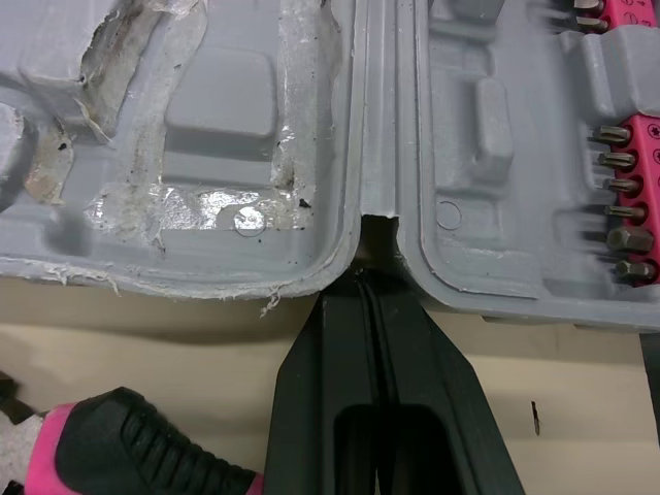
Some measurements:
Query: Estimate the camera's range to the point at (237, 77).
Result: 10.7cm
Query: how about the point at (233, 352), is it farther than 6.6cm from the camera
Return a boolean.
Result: True
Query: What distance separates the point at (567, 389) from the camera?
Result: 10.1cm
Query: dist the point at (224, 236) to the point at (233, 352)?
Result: 2.7cm
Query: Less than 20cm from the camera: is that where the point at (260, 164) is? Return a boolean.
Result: True
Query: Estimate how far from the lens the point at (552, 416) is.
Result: 10.0cm
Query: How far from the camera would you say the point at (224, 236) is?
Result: 9.7cm
